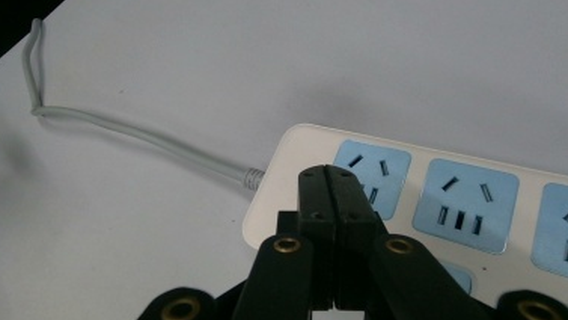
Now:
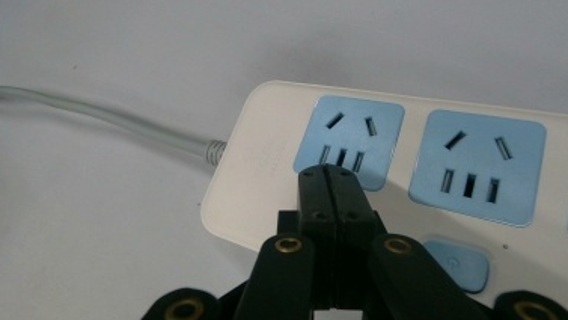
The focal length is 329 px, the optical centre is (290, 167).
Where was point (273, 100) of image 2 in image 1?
[304, 140]
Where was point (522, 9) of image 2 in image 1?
[509, 75]
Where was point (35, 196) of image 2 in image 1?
[85, 205]
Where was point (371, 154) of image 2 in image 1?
[383, 190]
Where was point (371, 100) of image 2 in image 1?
[385, 147]
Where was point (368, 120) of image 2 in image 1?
[382, 162]
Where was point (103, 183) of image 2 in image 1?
[148, 197]
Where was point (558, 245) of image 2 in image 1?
[523, 269]
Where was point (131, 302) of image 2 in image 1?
hidden
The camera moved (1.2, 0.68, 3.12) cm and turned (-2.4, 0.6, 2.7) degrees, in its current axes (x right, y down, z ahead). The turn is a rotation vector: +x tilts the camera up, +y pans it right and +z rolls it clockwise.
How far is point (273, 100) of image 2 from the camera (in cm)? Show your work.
In image 1: (304, 140)
Lens distortion: small
Without the rotation = (304, 140) rotated by (2.4, -0.6, -2.7) degrees = (299, 126)
Shift in x = 299 - 273 = 26 px
Pixels from centre = 299 - 290 = 9 px
Depth = (focal length × move right - pixels from centre × move ahead) / shift = (329 × 1.2 - 9 × 3.12) / 26 = (394.8 - 28.08) / 26 = 366.72 / 26 = 14.1 cm
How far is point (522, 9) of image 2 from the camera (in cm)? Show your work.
In image 1: (509, 75)
Lens distortion: small
Without the rotation = (509, 75) rotated by (2.4, -0.6, -2.7) degrees = (502, 50)
Shift in y = 50 - 9 = 41 px
Pixels from centre = 50 - 167 = -117 px
Depth = (focal length × move down - pixels from centre × move ahead) / shift = (329 × 0.68 - (-117) × 3.12) / 41 = (223.72 - (-365.04)) / 41 = 588.76 / 41 = 14.4 cm
